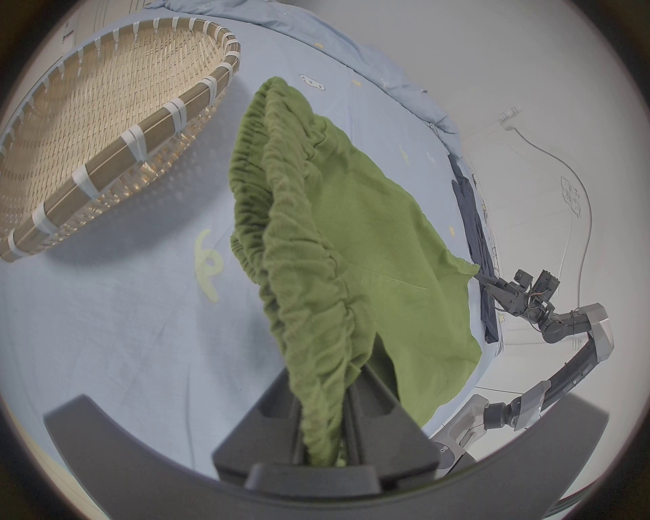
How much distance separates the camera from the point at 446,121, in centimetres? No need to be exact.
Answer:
58 cm
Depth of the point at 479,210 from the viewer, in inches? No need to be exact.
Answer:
28 in
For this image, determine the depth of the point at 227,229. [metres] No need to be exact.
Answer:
0.13 m
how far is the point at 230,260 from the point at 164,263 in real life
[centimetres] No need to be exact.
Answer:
5 cm
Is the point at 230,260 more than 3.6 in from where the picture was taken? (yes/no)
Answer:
yes
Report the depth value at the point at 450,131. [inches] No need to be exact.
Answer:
24 in
